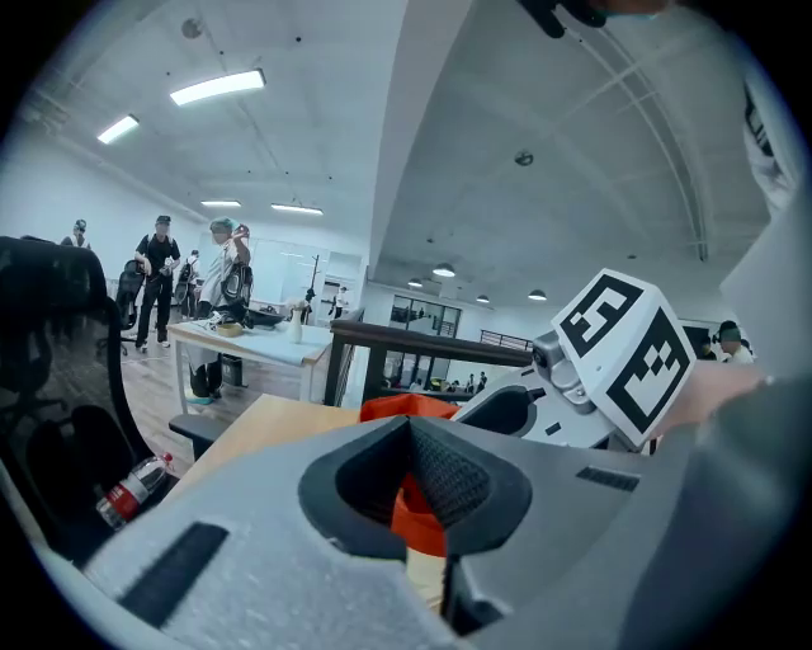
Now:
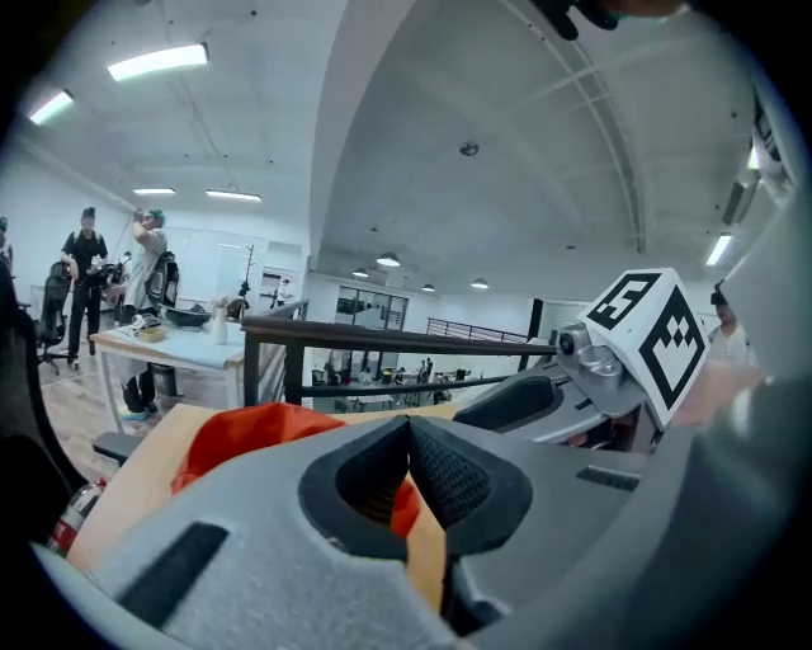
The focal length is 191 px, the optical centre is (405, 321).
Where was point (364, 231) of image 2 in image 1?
[421, 242]
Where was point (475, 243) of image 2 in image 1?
[532, 253]
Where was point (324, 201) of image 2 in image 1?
[387, 215]
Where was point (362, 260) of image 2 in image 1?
[417, 271]
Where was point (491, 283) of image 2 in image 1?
[549, 295]
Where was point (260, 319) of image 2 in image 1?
[346, 322]
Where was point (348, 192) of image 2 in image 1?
[405, 205]
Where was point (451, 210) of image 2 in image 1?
[507, 220]
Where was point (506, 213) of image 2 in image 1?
[564, 222]
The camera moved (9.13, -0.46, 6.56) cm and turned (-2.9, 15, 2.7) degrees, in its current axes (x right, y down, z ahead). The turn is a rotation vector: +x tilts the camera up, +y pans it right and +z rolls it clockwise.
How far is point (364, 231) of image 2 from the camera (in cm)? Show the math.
Same point in image 1: (421, 242)
Lens distortion: small
With the camera's turn undone = (421, 242) rotated by (2.9, -15, -2.7) degrees = (366, 230)
Disparity in x = 366 - 364 = 2 px, too small to triangulate
Depth by eye ≈ 491.2 cm
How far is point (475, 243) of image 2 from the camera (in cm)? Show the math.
Same point in image 1: (532, 253)
Lens distortion: too large to triangulate
Depth by eye ≈ 463.3 cm
